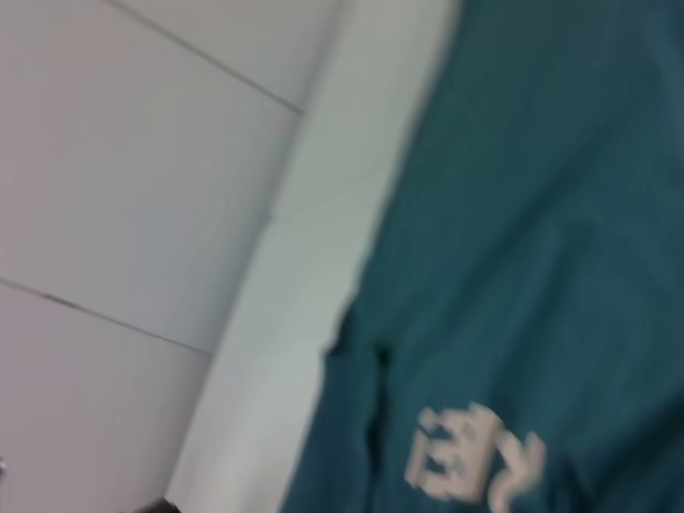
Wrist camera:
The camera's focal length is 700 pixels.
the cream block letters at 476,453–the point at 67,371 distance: 66.6 centimeters.
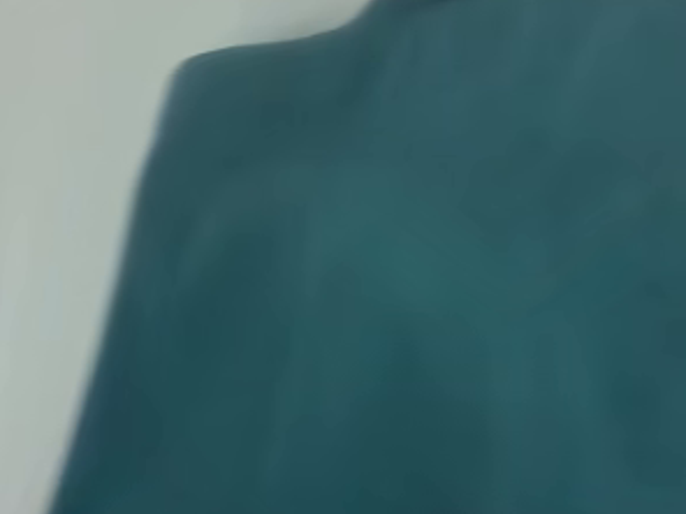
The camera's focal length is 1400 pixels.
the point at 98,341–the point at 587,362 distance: 20.2 centimeters.
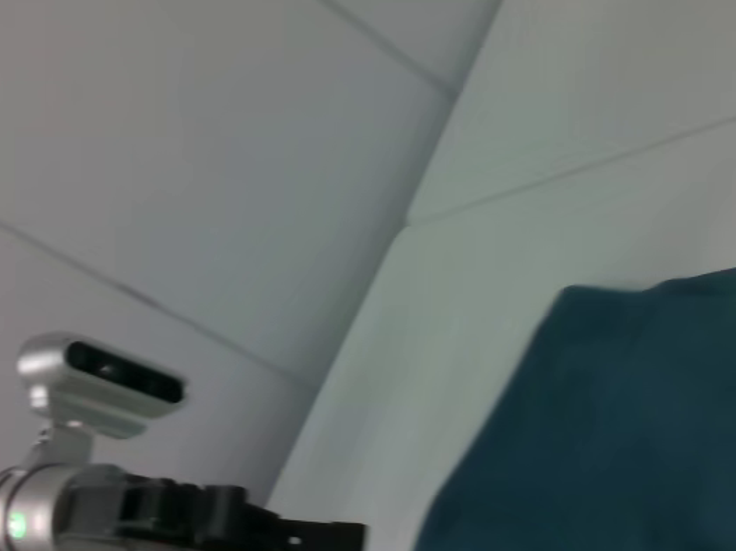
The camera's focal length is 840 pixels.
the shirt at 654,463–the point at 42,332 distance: 64.2 centimeters.
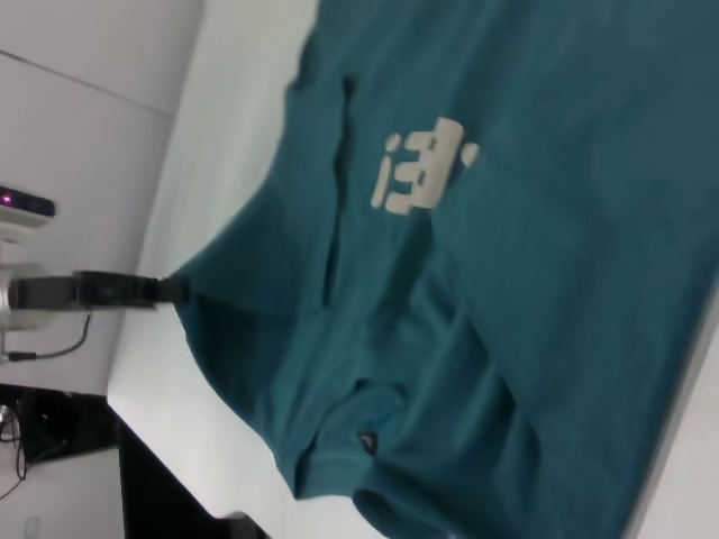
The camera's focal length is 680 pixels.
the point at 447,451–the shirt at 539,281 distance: 9.5 centimeters.
